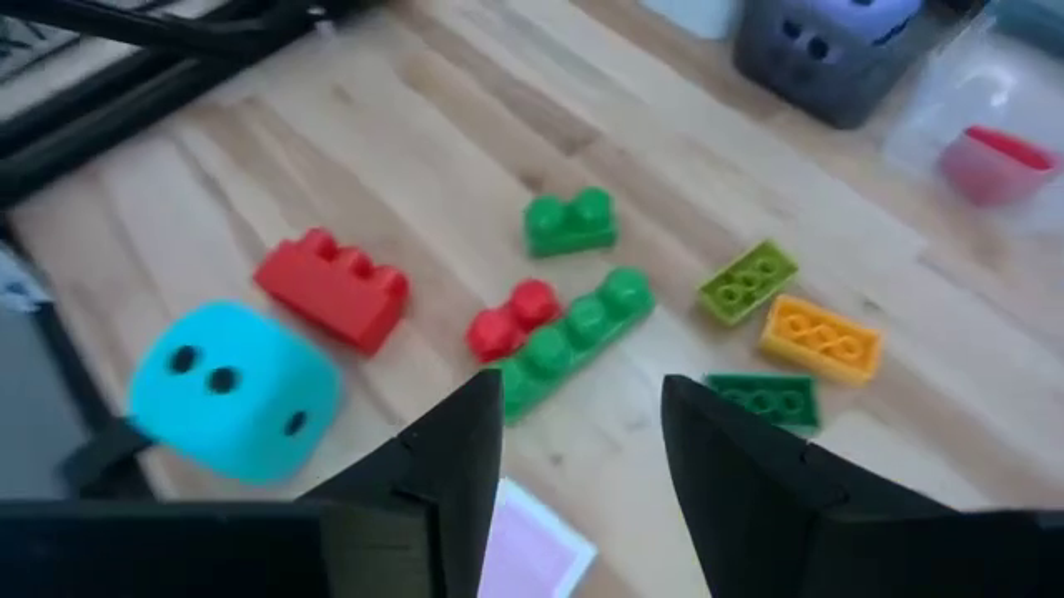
Q: Suppose the yellow brick at (810, 334) is moved to where the green brick at (562, 346) now sits. Which way does it go in the image, right or left?
A: left
Q: To centre the die at (235, 387), which direction would be productive to pan, right or left?
A: left
Q: To move the view from the die at (235, 387) over to the yellow brick at (810, 334), should the camera pan left or right?
A: right
